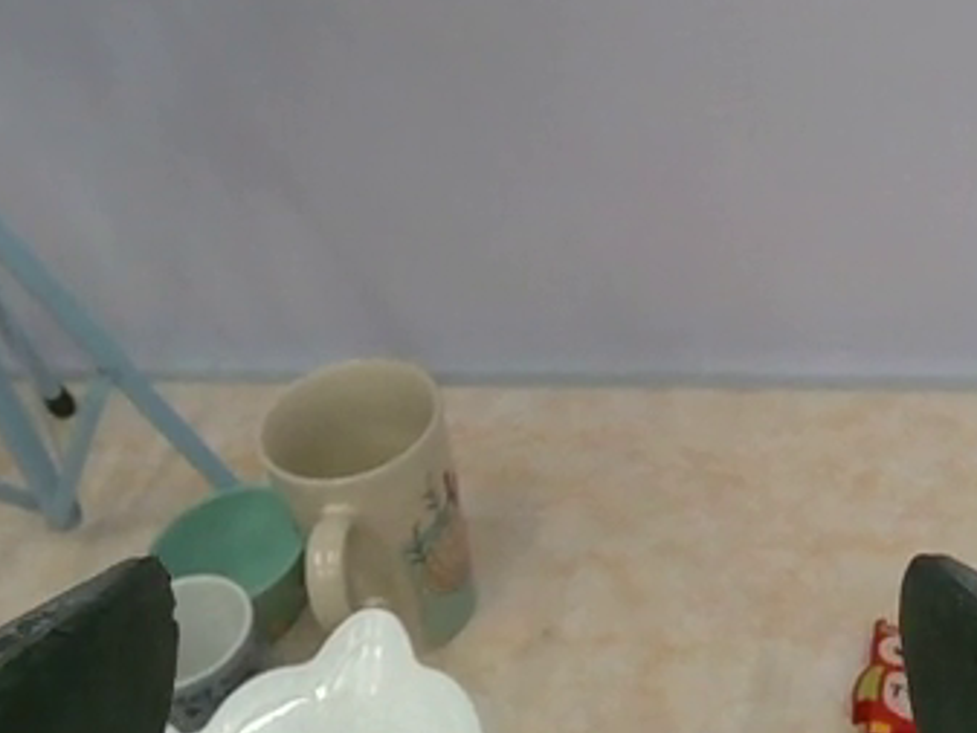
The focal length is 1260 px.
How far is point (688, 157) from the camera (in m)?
0.74
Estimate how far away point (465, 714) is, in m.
0.31
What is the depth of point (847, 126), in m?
0.71
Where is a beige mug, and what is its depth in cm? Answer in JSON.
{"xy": [384, 546], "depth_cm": 60.4}
